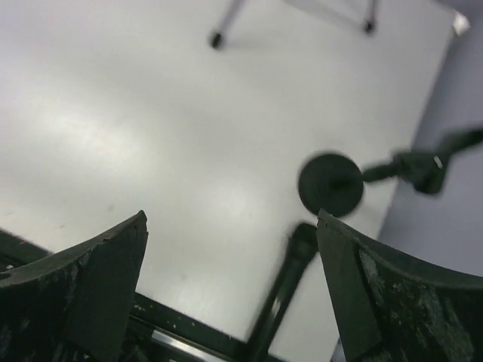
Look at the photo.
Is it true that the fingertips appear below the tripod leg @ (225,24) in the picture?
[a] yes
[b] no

a

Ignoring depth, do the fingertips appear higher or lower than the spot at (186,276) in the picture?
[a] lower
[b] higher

b

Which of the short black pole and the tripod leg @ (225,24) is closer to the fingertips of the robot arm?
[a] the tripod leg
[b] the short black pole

b

